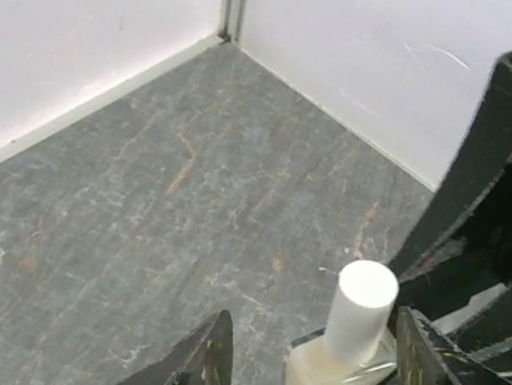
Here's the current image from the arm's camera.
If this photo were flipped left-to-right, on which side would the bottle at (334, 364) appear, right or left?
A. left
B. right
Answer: A.
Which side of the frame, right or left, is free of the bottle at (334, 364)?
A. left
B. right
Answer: A.
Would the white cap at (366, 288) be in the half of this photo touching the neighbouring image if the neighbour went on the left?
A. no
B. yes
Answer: A.
